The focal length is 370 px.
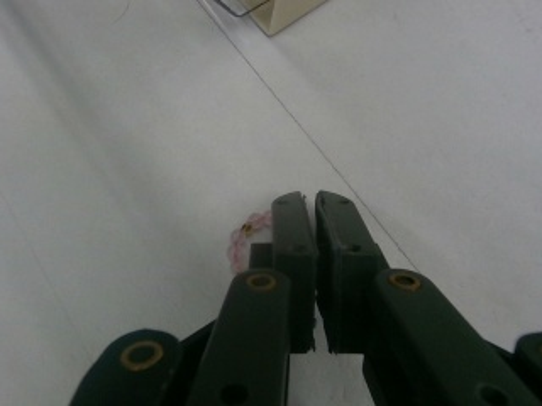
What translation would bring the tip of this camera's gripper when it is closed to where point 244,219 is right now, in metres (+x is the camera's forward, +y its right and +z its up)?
(0.002, -0.019, 0.001)

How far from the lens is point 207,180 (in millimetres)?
117

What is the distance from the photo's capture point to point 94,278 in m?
0.112

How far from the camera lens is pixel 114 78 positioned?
0.128m

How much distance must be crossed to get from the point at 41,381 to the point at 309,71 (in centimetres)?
12.5

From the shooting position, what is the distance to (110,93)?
0.415ft

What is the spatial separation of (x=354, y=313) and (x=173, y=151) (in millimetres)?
77

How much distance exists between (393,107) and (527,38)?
55 mm

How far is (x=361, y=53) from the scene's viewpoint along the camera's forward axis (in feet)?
0.413

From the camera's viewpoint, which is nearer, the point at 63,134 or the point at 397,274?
the point at 397,274

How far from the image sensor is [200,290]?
10.9cm

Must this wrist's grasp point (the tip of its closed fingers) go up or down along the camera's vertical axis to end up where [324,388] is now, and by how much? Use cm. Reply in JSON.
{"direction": "down", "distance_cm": 4.3}

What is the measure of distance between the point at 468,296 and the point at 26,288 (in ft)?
0.432

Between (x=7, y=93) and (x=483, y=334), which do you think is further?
(x=7, y=93)

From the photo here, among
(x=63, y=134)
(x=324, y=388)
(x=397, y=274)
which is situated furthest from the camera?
(x=63, y=134)

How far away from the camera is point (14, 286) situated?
0.112m

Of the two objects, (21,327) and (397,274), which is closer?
(397,274)

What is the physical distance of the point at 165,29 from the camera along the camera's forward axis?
13.1cm

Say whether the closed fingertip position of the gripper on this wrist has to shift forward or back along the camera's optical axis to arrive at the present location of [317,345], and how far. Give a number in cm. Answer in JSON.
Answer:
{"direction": "back", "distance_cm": 1.8}

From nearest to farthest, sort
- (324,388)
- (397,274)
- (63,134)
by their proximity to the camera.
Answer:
1. (397,274)
2. (324,388)
3. (63,134)

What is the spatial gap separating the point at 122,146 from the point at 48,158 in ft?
0.082

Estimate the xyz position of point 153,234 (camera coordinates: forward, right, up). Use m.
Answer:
(0.114, -0.036, -0.010)

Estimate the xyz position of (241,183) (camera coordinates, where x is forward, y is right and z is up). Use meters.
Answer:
(0.116, -0.009, 0.006)

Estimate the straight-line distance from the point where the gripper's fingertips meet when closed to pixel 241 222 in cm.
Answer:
2.0

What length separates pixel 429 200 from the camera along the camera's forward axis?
11.3 centimetres

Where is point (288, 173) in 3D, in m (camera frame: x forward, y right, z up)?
(0.117, 0.006, 0.009)

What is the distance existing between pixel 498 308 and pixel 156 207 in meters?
0.107
